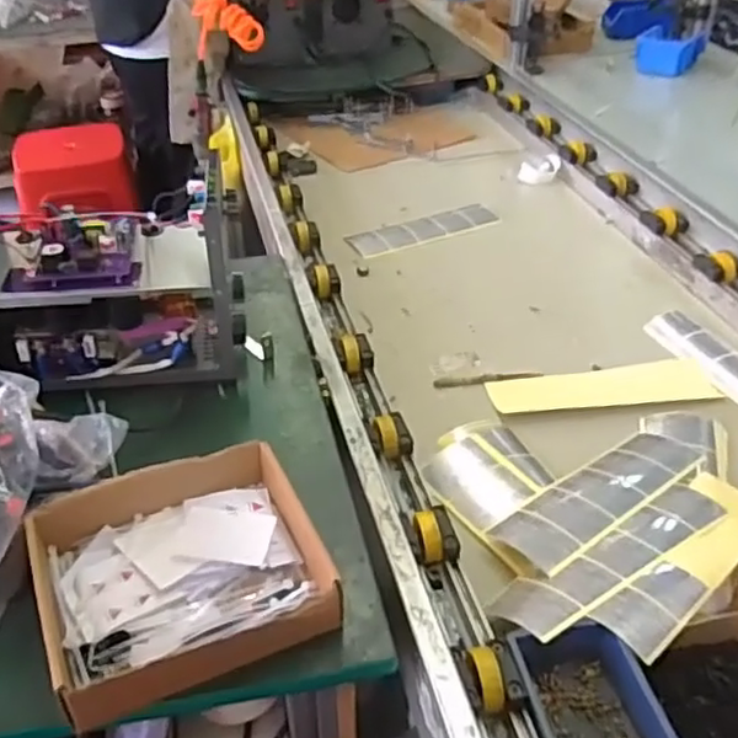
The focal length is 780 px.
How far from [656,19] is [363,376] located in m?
1.447

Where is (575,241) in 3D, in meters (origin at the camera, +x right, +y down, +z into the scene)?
(0.348, -0.216, 1.333)

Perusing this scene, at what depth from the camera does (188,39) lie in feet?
5.867

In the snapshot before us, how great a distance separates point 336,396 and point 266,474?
0.173 m

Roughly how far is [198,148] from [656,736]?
155.9 centimetres

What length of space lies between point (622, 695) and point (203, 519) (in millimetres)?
374

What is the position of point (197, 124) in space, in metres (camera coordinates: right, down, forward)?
(-0.401, -0.571, 1.776)

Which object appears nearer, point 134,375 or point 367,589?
point 367,589

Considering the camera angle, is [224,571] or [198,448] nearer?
[224,571]

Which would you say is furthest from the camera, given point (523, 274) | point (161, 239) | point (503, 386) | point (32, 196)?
point (32, 196)

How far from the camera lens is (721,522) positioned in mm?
762

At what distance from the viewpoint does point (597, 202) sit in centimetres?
143.9

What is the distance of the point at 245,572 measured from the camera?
0.647 meters

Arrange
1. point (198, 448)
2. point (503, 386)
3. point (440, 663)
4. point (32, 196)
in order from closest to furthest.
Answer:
point (440, 663) → point (198, 448) → point (503, 386) → point (32, 196)

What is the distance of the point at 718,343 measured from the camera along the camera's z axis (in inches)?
41.58

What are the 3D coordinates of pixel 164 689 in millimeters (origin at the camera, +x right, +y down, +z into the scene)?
(-147, 229, 553)

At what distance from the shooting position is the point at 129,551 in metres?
0.657

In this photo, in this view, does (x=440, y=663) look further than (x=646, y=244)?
No

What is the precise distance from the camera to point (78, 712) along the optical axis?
1.724 feet

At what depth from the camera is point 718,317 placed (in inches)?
44.07

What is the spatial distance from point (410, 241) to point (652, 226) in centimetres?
39.2

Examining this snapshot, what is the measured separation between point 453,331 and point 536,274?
0.738ft

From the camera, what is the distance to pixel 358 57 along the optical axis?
193.4 cm
